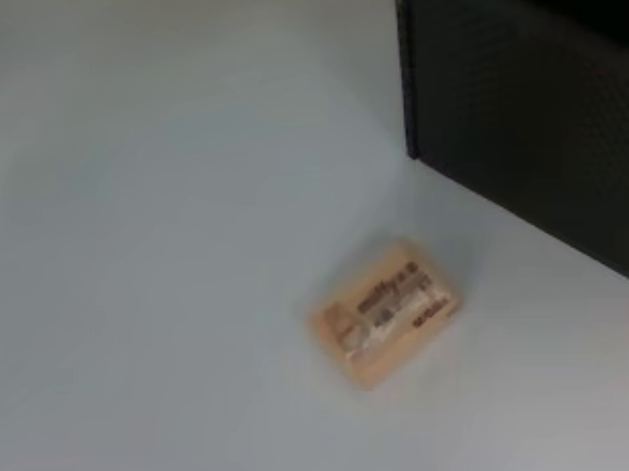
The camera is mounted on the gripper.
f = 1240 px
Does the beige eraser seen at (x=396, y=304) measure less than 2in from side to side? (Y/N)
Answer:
Y
